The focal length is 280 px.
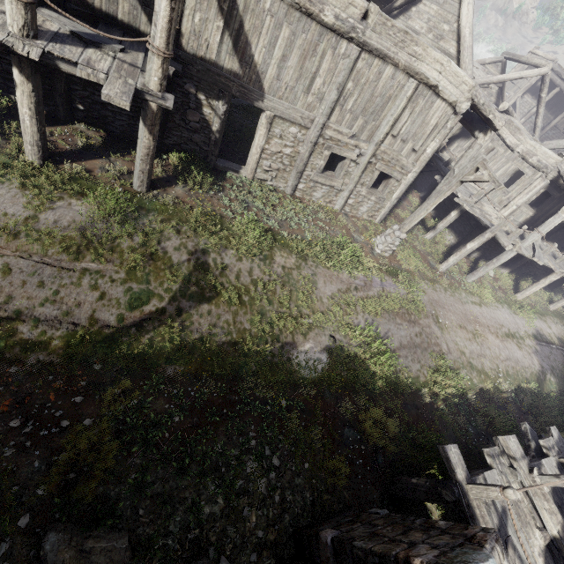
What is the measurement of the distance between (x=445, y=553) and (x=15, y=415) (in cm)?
624

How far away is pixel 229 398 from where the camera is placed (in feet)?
19.9

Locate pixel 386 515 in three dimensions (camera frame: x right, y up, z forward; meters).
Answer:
(1.81, -4.05, 4.89)

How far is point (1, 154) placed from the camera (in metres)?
6.67

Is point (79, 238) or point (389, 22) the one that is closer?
point (79, 238)

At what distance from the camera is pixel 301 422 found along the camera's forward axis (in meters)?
6.52

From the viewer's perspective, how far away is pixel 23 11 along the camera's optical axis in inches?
199

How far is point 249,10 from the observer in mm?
7156

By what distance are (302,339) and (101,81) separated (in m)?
7.31

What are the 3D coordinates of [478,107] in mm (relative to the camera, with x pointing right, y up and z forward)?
(6937, 6189, 9977)

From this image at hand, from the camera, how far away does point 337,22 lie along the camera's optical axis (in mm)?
7590

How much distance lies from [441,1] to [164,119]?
1202 cm

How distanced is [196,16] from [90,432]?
9470mm

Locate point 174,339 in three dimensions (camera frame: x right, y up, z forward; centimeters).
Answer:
(-228, -123, 601)

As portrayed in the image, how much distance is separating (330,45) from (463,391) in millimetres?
11698

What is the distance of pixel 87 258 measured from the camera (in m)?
6.17

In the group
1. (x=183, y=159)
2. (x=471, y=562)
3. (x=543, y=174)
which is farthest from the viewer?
(x=543, y=174)

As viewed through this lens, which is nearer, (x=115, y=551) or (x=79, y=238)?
(x=115, y=551)

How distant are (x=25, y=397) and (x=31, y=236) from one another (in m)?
3.28

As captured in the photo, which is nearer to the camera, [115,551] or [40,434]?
[115,551]

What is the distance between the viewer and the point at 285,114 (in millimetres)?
9141

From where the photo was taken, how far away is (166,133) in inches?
356

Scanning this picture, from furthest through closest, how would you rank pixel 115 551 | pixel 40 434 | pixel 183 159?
pixel 183 159
pixel 40 434
pixel 115 551
